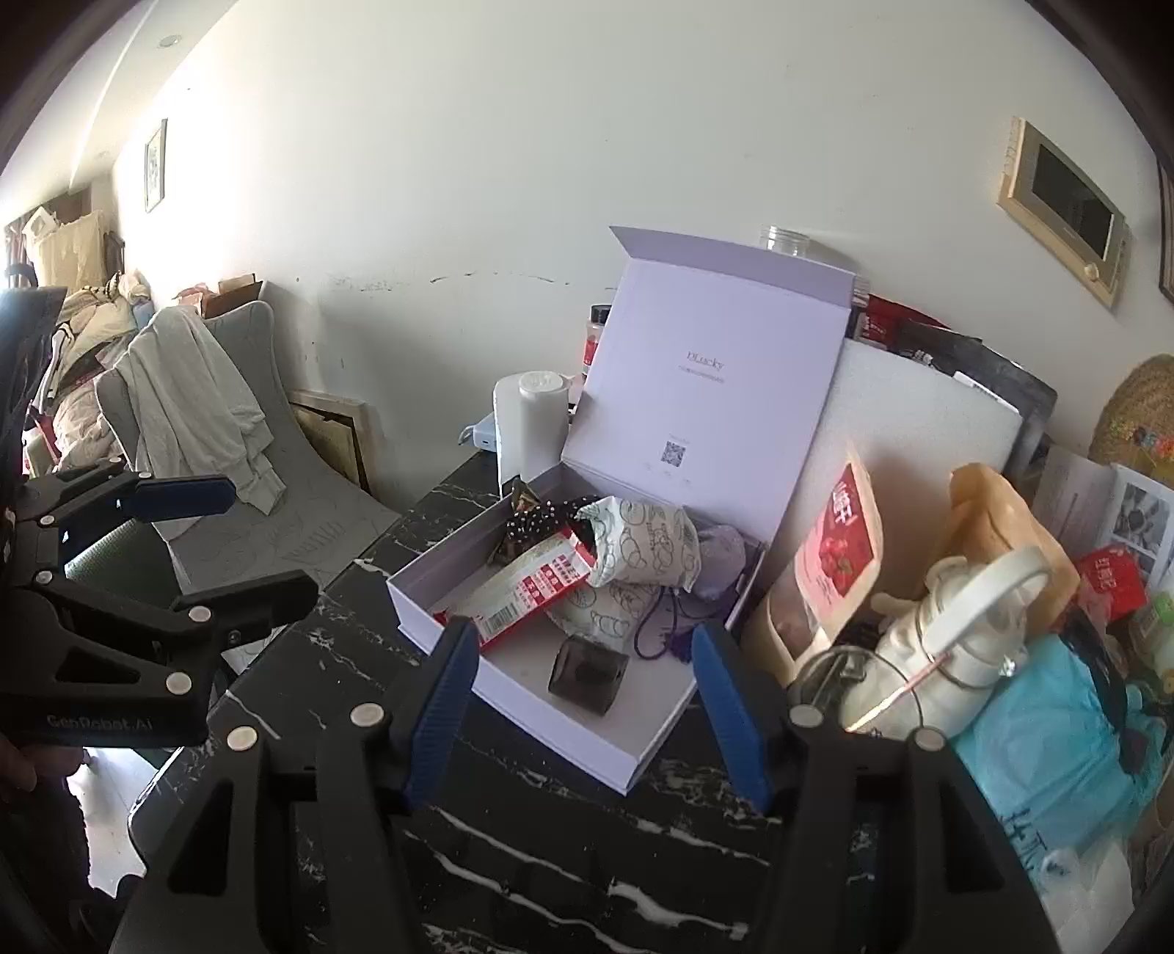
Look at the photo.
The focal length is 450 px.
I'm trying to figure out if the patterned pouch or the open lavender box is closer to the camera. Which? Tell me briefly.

I'd say the open lavender box.

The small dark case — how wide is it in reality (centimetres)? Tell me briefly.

Around 4.9 cm, I'd say.

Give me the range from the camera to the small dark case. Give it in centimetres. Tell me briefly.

The depth is 30.0 cm.

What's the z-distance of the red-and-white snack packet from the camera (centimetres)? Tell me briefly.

Roughly 34.2 cm.

